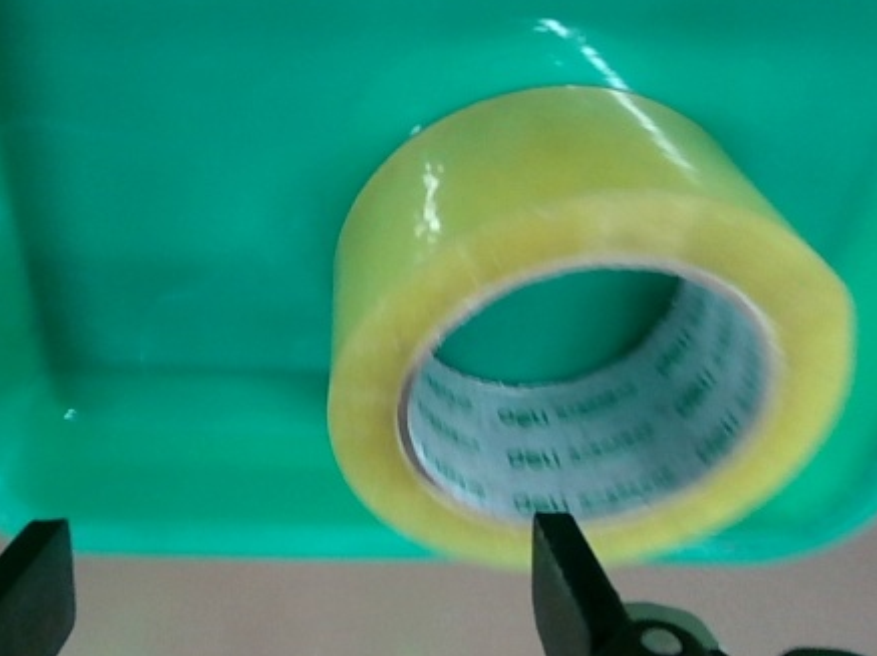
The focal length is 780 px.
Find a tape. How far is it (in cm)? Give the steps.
Pixel: (542, 183)
Opposite edges: (336, 328), (851, 328)
Apparent span = 851 - 336 = 515 px
True span: about 10.4 cm
Depth = focal length * true span / apparent span = 780 * 10.4 / 515 = 15.8 cm
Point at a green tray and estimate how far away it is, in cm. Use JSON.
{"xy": [105, 17], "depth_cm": 16.3}
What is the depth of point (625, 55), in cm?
17.0
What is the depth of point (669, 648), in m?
0.101
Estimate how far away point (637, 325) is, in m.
0.215
